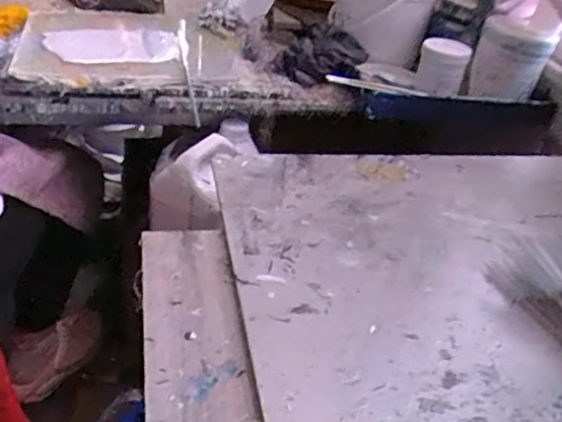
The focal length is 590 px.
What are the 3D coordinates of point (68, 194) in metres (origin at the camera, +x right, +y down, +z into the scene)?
(-0.353, -0.028, 0.977)

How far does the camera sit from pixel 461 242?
63.3 centimetres

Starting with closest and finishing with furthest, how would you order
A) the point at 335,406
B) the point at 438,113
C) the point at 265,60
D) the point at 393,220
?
the point at 335,406, the point at 393,220, the point at 438,113, the point at 265,60

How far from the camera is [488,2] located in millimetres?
994

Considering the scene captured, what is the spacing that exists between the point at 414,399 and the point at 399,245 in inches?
7.72

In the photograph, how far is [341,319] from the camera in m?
0.52

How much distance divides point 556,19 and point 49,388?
1.13 m

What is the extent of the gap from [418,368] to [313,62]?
687mm

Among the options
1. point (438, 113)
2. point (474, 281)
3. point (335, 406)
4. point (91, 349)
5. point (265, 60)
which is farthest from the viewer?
point (91, 349)

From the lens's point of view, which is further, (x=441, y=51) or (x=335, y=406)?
(x=441, y=51)

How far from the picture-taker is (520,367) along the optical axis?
49.2cm

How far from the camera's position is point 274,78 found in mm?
988

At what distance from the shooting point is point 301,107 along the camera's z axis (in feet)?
3.16

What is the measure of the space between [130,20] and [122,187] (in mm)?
597

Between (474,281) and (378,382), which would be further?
(474,281)

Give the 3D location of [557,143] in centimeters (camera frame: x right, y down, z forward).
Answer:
(47.0, -11.5, 99.9)

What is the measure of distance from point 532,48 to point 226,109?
514mm

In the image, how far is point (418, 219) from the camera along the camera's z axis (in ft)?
2.19

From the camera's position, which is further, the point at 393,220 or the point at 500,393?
the point at 393,220

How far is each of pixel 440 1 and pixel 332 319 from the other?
74.5 centimetres

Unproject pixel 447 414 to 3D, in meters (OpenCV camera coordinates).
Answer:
(0.125, 0.152, 0.441)

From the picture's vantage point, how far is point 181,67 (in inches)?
37.86

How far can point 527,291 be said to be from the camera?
0.56 meters
